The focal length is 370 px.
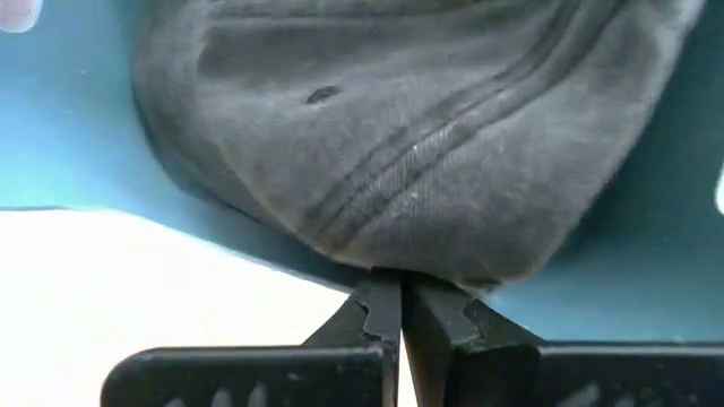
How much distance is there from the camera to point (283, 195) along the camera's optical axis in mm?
111

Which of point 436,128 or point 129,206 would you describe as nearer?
point 436,128

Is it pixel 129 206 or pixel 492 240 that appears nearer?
pixel 492 240

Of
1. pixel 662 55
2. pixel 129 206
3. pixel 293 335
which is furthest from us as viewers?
pixel 293 335

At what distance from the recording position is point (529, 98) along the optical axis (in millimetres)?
101

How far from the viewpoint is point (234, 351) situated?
0.113 ft

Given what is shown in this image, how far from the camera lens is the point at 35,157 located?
5.47 inches

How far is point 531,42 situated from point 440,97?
0.032 metres

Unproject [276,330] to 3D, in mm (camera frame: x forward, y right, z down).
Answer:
(205, -52, 72)

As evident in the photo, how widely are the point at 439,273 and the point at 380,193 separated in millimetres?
26

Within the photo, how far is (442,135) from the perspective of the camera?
0.097m

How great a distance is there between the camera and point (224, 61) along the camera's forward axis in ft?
0.432

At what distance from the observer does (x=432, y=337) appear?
0.069 meters

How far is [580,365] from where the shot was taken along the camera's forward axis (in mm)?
35

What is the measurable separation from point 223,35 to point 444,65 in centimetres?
8.0

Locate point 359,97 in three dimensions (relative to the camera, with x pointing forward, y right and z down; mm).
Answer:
(109, -3, -31)

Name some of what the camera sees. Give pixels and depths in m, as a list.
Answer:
- dark grey hat [408,135]: 0.099 m

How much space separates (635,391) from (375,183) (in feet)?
0.231
